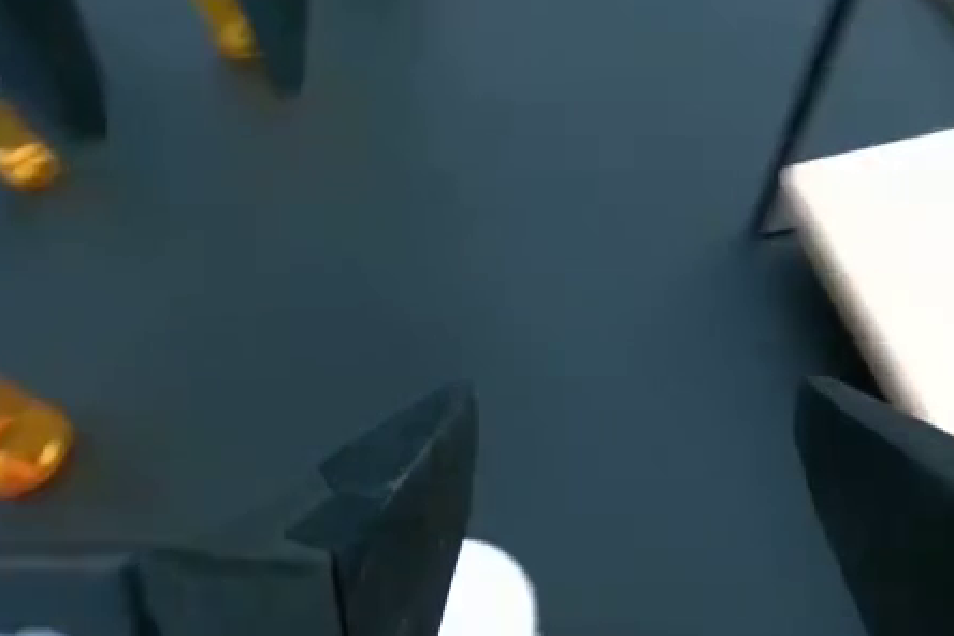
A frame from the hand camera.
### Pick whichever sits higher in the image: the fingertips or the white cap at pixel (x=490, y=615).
the fingertips

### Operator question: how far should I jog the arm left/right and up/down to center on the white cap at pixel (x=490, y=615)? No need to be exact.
33 mm left, 107 mm down

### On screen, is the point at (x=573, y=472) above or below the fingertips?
below

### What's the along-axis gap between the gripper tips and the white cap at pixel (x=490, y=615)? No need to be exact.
61 mm

